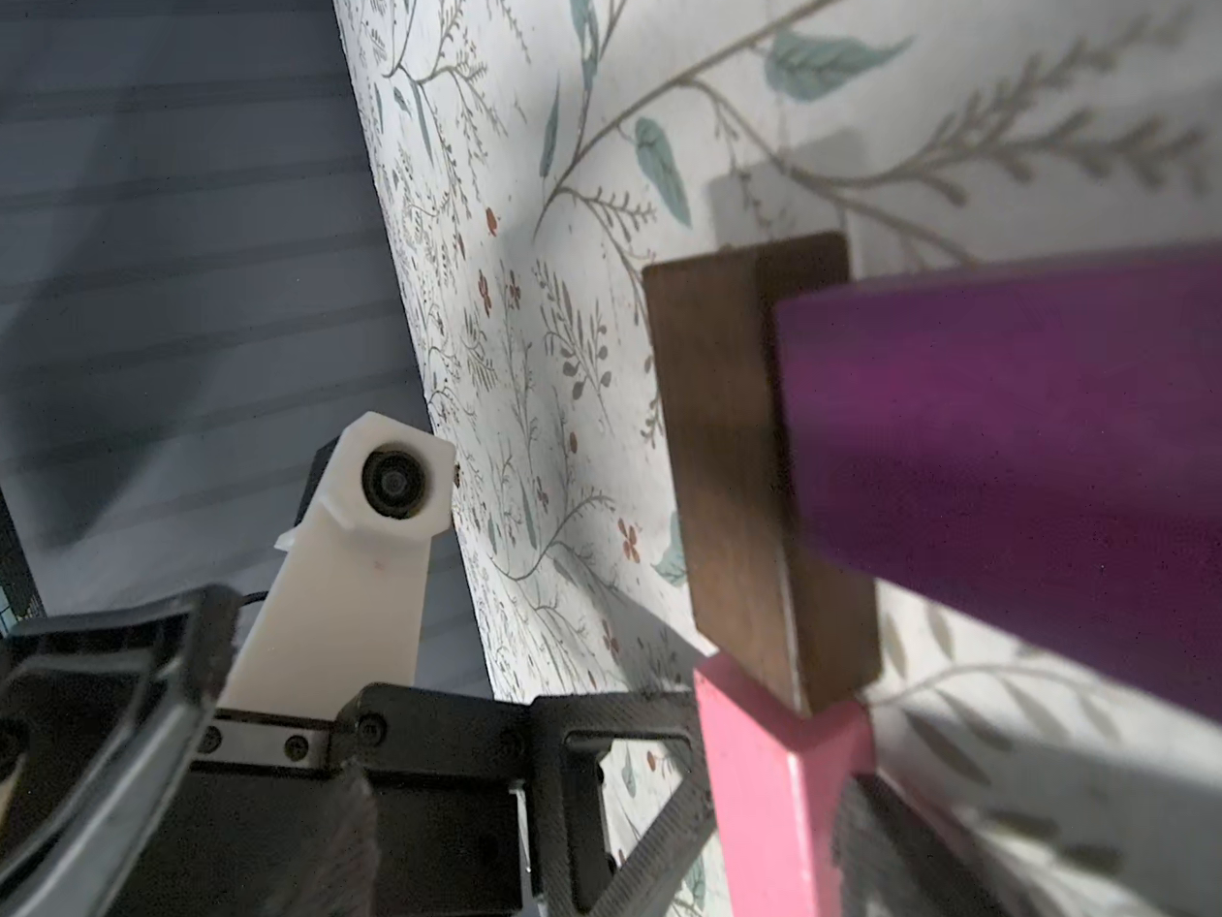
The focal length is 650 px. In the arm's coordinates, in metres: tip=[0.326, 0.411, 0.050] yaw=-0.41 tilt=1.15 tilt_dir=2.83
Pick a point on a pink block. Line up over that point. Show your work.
Pink block: pixel (780, 764)
Where the gripper would land: (826, 710)
Offset right in the picture ≈ 0.006 m (as if seen from straight overhead; perspective puts the point's pixel left of the landing spot)
Offset up in the picture ≈ 0.005 m (as if seen from straight overhead; perspective puts the point's pixel below the landing spot)
Picture right, in the arm's axes = (cos(yaw), sin(yaw)) = (cos(-0.41), sin(-0.41)) = (0.917, -0.399)
Picture up, in the arm's axes = (-sin(yaw), cos(yaw)) = (0.399, 0.917)
Move = offset right × picture right + offset up × picture up = 0.006 × (0.917, -0.399) + 0.005 × (0.399, 0.917) = (0.007, 0.002) m
New position = tip + move = (0.326, 0.411) + (0.007, 0.002) = (0.333, 0.413) m
Length of the move = √(0.007² + 0.002²) = 0.007 m
Lined up to begin with (within 0.02 m)? 0.007 < 0.02, so yes
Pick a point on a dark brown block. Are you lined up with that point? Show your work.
Dark brown block: pixel (787, 610)
Where the gripper would land: (826, 710)
Offset right in the picture ≈ 0.002 m
Offset up in the picture ≈ 0.030 m
Picture right, in the arm's axes = (cos(yaw), sin(yaw)) = (cos(-0.41), sin(-0.41)) = (0.917, -0.399)
Picture up, in the arm's axes = (-sin(yaw), cos(yaw)) = (0.399, 0.917)
Move = offset right × picture right + offset up × picture up = 0.002 × (0.917, -0.399) + 0.030 × (0.399, 0.917) = (0.014, 0.027) m
New position = tip + move = (0.326, 0.411) + (0.014, 0.027) = (0.340, 0.438) m
Length of the move = √(0.014² + 0.027²) = 0.030 m
Lined up (within 0.02 m)? 0.030 ≥ 0.02, so no
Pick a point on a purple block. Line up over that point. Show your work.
Purple block: pixel (1219, 464)
Where the gripper would land: (826, 710)
Offset right in the picture ≈ 0.034 m
Offset up in the picture ≈ 0.072 m
Picture right, in the arm's axes = (cos(yaw), sin(yaw)) = (cos(-0.41), sin(-0.41)) = (0.917, -0.399)
Picture up, in the arm's axes = (-sin(yaw), cos(yaw)) = (0.399, 0.917)
Move = offset right × picture right + offset up × picture up = 0.034 × (0.917, -0.399) + 0.072 × (0.399, 0.917) = (0.060, 0.052) m
New position = tip + move = (0.326, 0.411) + (0.060, 0.052) = (0.386, 0.463) m
Length of the move = √(0.060² + 0.052²) = 0.079 m
Lined up to begin with (within 0.02 m)? 0.079 ≥ 0.02, so no
